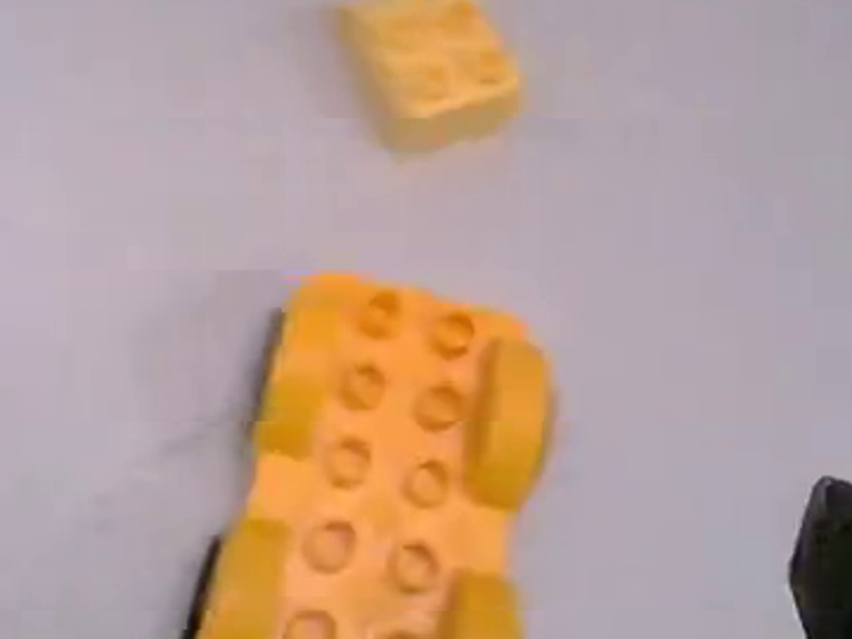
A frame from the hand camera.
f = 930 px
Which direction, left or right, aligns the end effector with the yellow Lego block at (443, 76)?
right
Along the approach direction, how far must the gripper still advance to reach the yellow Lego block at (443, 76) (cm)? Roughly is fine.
15cm
